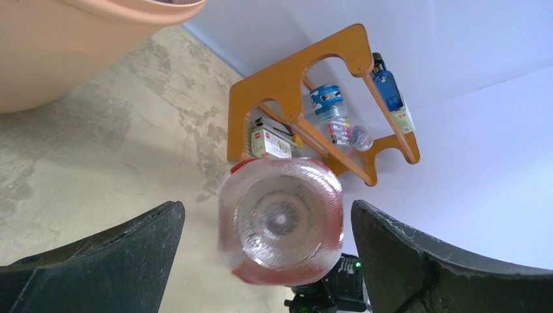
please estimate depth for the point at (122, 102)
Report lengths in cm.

Looks like 40.1 centimeters.

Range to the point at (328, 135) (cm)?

Estimated at 62.8 centimeters.

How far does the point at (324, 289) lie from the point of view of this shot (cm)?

Approximately 40.0 centimeters.

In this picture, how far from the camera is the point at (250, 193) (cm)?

The point at (250, 193) sits about 14.1 centimeters away.

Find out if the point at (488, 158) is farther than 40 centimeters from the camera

Yes.

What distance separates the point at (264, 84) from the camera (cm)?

The depth is 57.4 centimeters.

